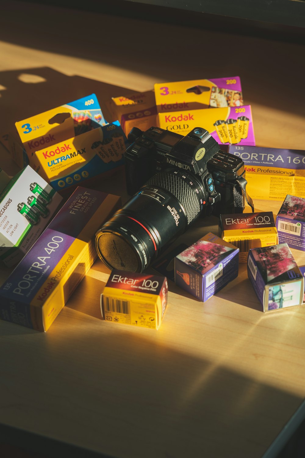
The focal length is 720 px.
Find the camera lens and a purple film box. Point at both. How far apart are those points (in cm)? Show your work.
Camera lens: pixel (150, 221), depth ~ 66.3 cm
Purple film box: pixel (206, 267), depth ~ 64.4 cm
Offset across the image ~ 6.5 cm
Depth offset = 66.3 - 64.4 = 1.9 cm
Straight-line distance = sqrt(offset across the image**2 + depth offset**2) = sqrt(6.5**2 + 1.9**2) = 6.8 cm
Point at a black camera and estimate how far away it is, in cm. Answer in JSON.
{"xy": [169, 193], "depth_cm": 68.5}
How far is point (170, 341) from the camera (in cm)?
62.9
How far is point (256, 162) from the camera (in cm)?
74.3
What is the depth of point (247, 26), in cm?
99.0
